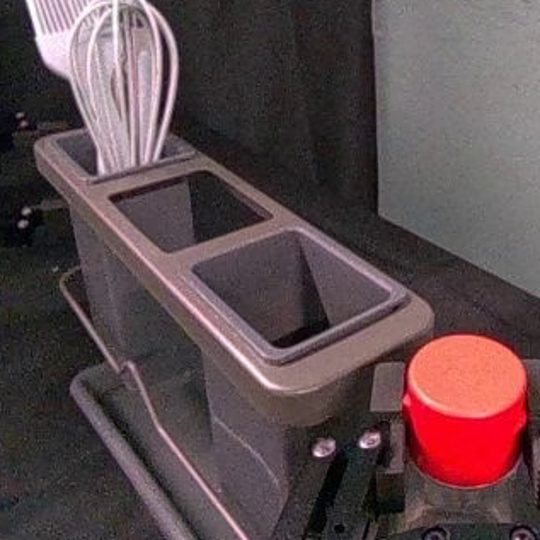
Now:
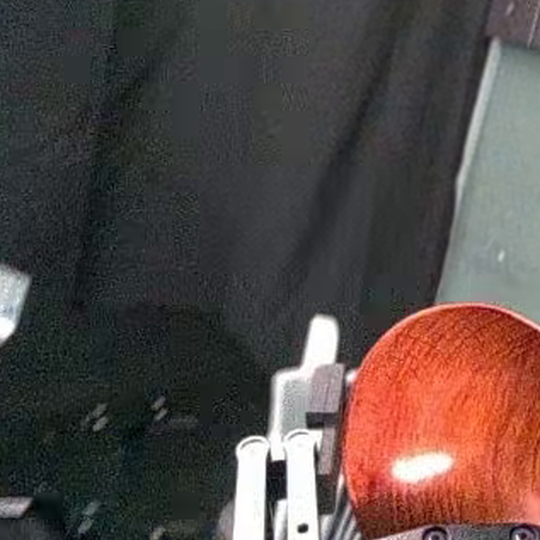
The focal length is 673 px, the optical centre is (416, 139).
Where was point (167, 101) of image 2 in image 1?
out of view
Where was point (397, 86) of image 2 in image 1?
out of view
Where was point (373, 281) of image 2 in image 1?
[304, 23]
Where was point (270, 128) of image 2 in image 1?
out of view
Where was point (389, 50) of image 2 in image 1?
out of view
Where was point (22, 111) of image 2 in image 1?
out of view
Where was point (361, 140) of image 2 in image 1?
out of view
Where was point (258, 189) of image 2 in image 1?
out of view
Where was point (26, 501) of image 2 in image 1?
out of view
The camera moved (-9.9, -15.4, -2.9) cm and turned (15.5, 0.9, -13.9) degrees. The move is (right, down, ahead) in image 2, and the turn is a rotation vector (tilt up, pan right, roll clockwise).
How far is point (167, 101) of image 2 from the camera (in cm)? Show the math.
In image 1: out of view, so can't triangulate
Estimated depth ≈ 82.2 cm
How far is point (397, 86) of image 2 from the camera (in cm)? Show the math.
In image 1: out of view, so can't triangulate
Estimated depth ≈ 95.2 cm
